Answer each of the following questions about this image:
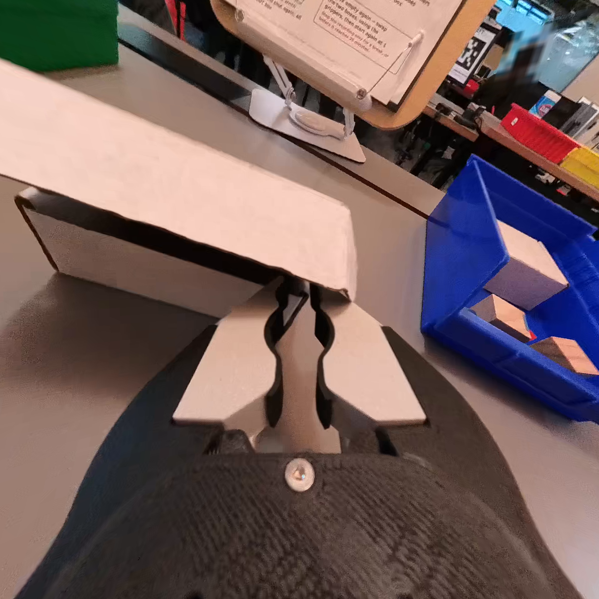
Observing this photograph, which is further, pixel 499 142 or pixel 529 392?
pixel 499 142

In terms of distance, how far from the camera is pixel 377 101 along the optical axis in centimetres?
33.5

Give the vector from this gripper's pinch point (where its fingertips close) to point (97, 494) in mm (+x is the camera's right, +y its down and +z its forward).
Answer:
(-40, 53, -103)

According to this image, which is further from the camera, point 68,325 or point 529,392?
point 529,392

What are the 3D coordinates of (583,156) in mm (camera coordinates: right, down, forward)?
(1437, -723, 1272)

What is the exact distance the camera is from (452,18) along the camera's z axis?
29.7 cm

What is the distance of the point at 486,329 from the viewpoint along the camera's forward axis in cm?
20.6

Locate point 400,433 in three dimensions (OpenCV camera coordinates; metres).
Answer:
(0.024, 0.032, 0.060)

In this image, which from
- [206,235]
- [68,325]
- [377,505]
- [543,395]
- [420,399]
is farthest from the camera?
[543,395]

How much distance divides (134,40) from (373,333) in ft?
2.114

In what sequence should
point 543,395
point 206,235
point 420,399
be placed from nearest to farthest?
point 420,399, point 206,235, point 543,395

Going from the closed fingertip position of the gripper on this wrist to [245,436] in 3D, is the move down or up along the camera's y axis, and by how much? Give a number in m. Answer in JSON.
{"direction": "down", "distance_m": 0.047}

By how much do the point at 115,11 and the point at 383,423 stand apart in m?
0.536

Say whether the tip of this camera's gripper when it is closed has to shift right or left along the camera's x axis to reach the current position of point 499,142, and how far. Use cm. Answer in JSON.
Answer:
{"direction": "right", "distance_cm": 105.3}

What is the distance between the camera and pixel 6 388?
122mm

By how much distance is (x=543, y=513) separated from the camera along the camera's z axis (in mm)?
186

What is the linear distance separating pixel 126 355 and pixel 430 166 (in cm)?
379.1

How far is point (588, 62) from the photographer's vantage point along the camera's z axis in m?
4.442

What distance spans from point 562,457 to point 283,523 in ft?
1.042

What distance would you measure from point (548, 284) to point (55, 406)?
0.485 m

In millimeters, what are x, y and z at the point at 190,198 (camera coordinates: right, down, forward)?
(-41, -37, 93)

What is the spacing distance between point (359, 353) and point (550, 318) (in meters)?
0.409

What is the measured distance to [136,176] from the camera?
0.296 feet

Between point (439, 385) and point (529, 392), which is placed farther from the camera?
point (529, 392)

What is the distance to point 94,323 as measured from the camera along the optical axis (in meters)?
0.153

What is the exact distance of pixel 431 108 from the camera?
124.5 centimetres

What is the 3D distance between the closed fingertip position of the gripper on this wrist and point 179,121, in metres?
0.321
